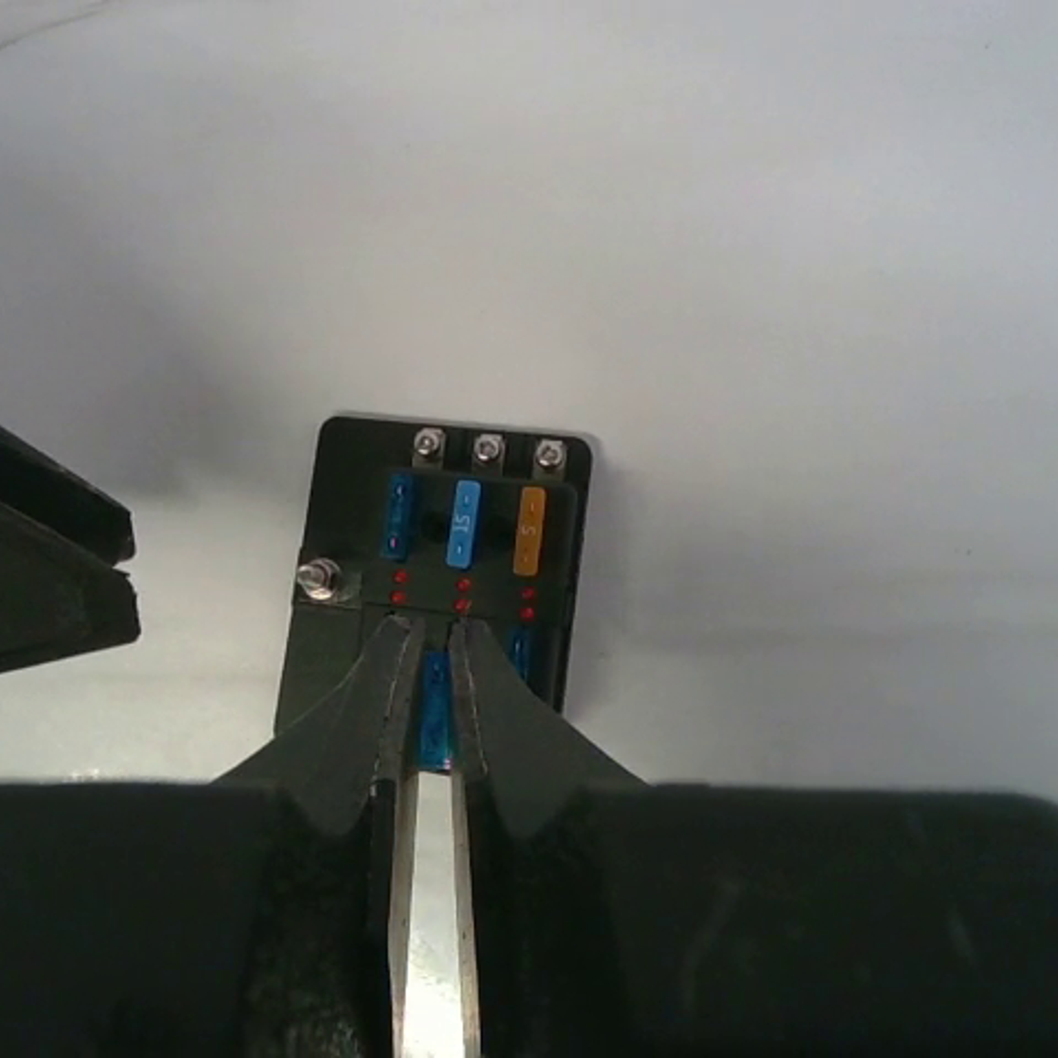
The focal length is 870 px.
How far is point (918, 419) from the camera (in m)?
0.203
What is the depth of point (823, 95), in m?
0.217
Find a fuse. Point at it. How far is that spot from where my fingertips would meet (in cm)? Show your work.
Where the fingertips would meet: pixel (418, 639), depth ≈ 14.9 cm
Fuse: pixel (468, 494), depth ≈ 19.1 cm
Ahead = object depth - fingertip depth = 19.1 - 14.9 = 4.2 cm
Right of the fingertips ≈ 0.9 cm
Down from the fingertips ≈ -2.7 cm
Distance = √(ahead² + right² + down²) = √(4.2² + 0.9² + (-2.7)²) = 5.1 cm
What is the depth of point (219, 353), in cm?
23.7
